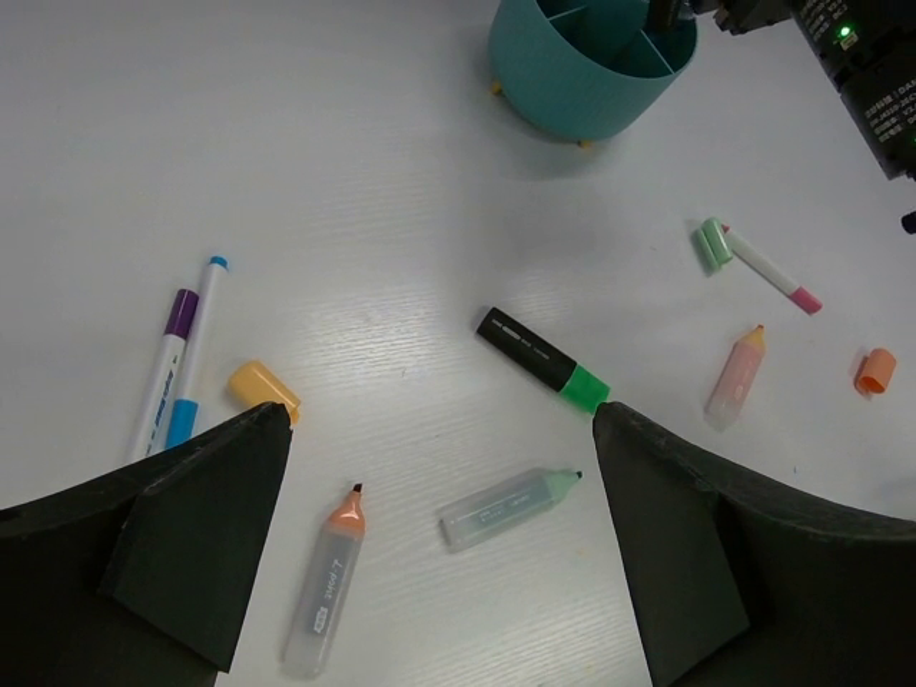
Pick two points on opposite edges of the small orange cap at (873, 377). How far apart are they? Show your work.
Actual size ≈ 4.5 cm
Edges: (866, 393), (887, 351)
Size in the image = √((887 − 866)² + (393 − 351)²) = 47 px
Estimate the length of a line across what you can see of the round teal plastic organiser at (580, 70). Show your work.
Actual size ≈ 14.3 cm
Edges: (493, 70), (683, 70)
Size in the image = 683 − 493 = 190 px
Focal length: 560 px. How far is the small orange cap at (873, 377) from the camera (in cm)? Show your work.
Distance from the camera = focal length × actual size ÷ size in the image = 560 × 4.5 ÷ 47 = 53.6 cm
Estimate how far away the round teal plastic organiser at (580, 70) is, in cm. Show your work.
Distance from the camera = focal length × actual size ÷ size in the image = 560 × 14.3 ÷ 190 = 42.1 cm
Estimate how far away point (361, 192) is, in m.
0.397
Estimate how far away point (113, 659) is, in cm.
7.8
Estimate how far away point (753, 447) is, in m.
0.447
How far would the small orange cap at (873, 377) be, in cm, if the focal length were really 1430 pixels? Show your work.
Distance from the camera = focal length × actual size ÷ size in the image = 1430 × 4.5 ÷ 47 = 136.9 cm
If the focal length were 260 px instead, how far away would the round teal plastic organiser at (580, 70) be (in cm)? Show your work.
Distance from the camera = focal length × actual size ÷ size in the image = 260 × 14.3 ÷ 190 = 19.6 cm
